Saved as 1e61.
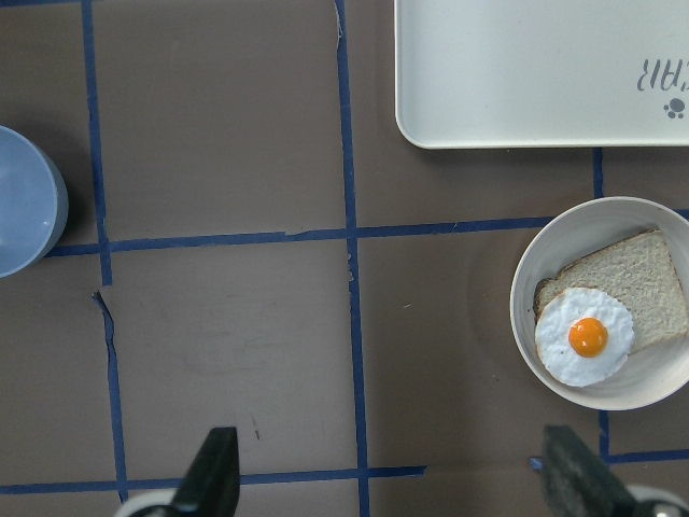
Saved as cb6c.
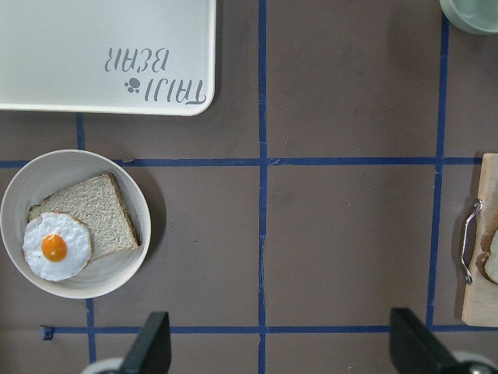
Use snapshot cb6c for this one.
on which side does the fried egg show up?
left
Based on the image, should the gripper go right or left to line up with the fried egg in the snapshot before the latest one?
right
